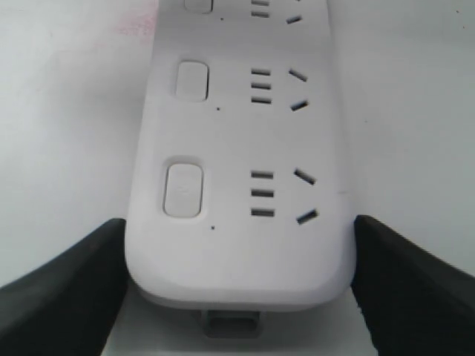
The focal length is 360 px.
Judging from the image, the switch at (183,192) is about 0.6 in long.
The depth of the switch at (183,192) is 4.1 in.
